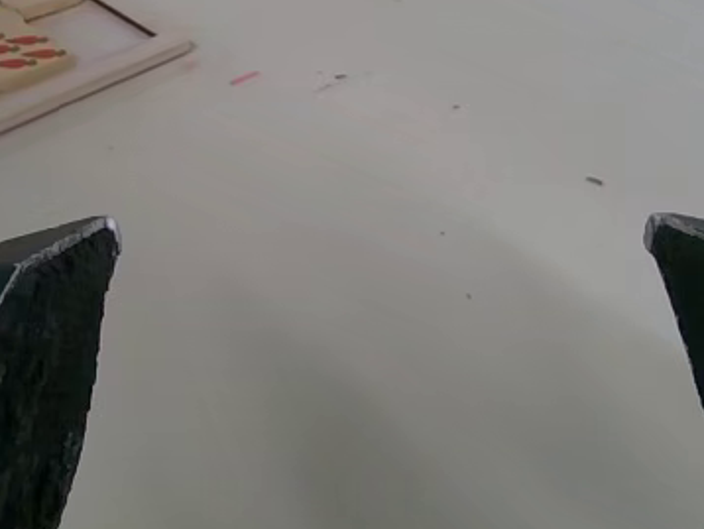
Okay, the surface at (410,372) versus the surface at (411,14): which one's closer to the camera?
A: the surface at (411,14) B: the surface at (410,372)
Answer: B
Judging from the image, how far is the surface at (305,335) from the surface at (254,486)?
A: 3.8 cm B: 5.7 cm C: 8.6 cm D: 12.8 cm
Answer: A
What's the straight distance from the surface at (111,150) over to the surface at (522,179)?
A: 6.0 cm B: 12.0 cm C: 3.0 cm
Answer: B
